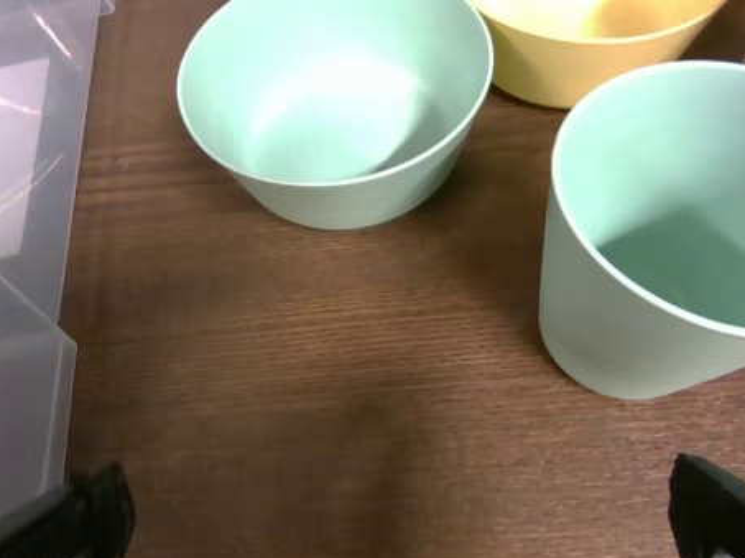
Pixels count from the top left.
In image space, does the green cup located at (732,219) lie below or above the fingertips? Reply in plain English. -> The green cup located at (732,219) appears above the fingertips in the image.
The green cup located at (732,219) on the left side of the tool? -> no
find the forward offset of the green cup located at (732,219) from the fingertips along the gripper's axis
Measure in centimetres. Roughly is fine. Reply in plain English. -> In the gripper's forward direction, the gap from the tips to the green cup located at (732,219) measures 9 centimetres.
